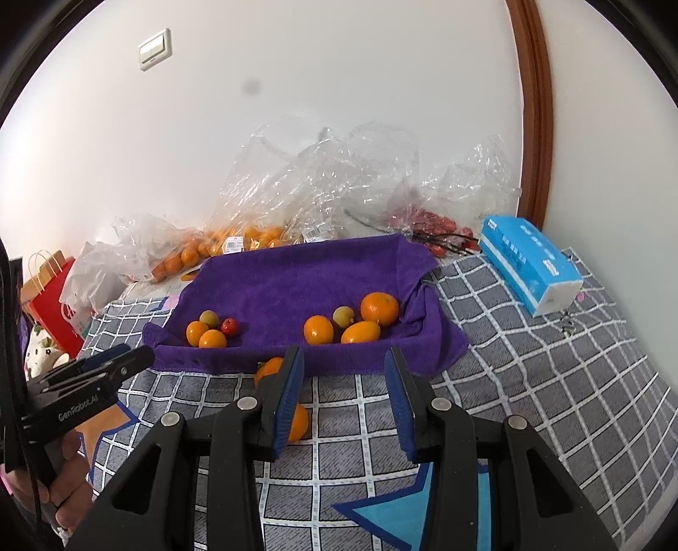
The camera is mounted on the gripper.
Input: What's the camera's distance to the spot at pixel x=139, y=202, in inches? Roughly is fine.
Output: 19 in
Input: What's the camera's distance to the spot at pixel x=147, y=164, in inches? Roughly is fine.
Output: 17 in
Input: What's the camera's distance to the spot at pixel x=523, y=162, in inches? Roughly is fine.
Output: 17 in
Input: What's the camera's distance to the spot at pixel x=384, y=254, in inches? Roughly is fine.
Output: 15 in
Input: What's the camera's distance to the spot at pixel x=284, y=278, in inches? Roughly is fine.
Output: 15 in
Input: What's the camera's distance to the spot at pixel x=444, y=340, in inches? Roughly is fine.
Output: 10 in
